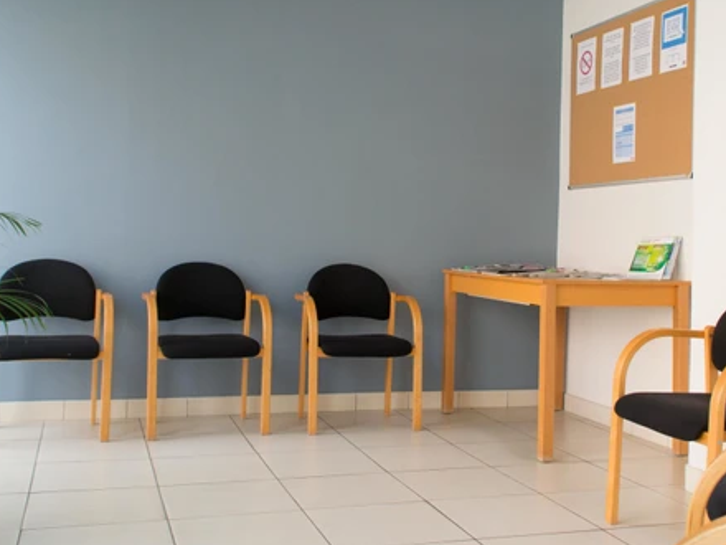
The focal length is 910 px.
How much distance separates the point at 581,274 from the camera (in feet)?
13.8

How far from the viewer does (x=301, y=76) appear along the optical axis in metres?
4.84

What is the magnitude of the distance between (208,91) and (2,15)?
104 centimetres

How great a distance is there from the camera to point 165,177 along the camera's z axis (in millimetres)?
4660

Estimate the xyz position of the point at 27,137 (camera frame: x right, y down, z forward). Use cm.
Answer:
(-165, -66, 448)

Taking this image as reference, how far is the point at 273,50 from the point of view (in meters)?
4.80

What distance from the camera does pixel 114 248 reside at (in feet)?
15.1

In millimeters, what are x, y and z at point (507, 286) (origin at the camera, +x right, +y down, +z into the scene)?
(680, 66, 4243)

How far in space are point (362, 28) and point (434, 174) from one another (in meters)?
0.88

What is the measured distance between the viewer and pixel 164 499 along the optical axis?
10.3 ft

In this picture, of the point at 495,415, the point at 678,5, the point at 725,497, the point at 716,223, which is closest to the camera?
the point at 725,497

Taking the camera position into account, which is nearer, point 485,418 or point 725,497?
point 725,497

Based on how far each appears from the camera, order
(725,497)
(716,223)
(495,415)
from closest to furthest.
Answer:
(725,497) < (716,223) < (495,415)

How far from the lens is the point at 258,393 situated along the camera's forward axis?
15.6 ft

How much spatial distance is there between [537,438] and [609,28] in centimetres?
215

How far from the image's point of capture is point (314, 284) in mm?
4679

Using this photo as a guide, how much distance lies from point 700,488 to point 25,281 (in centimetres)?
346

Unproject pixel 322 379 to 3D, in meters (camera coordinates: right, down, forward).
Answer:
(-0.22, 0.57, 4.88)

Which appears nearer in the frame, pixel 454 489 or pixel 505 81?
pixel 454 489

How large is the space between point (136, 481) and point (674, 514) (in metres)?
1.93

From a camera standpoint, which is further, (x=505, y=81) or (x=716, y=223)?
(x=505, y=81)

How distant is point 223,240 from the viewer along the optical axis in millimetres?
4734

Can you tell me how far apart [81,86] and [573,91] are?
8.63 feet
